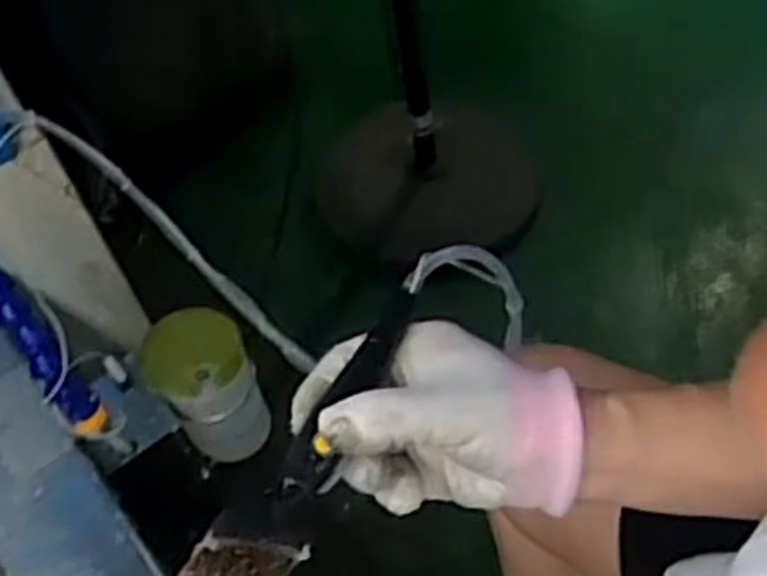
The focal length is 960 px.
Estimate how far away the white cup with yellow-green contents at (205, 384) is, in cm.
78.7
